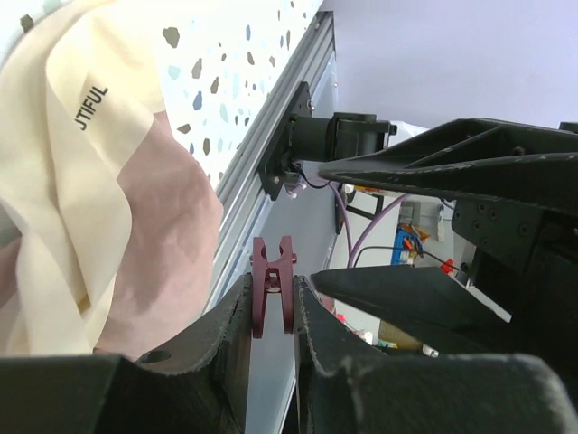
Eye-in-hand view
How far does the surface at 297,74 sit from the surface at 434,131?
[a] 226 mm
[b] 411 mm
Answer: [b]
So is the surface at 283,165 further from the camera than 800 mm, would you say?
[a] No
[b] Yes
Answer: [a]
Compare the depth of the surface at 443,97 and the surface at 434,131; which is closer to the camera?
[a] the surface at 434,131
[b] the surface at 443,97
Answer: [a]
Give me the depth of the surface at 206,340.
[a] 81 mm
[b] 46 mm
Answer: [a]
